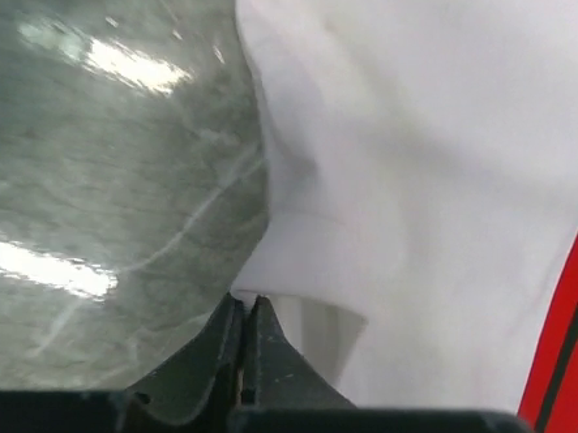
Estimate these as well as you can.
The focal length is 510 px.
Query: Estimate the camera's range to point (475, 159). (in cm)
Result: It's roughly 19.2 centimetres from the lens.
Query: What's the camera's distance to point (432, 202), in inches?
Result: It's roughly 7.7 inches from the lens.
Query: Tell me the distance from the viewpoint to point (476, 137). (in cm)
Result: 19.1 centimetres, roughly.
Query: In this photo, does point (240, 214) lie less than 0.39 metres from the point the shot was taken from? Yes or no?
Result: Yes
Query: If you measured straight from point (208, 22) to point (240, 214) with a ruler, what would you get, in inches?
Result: approx 2.6 inches
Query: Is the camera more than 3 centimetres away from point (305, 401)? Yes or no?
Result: Yes
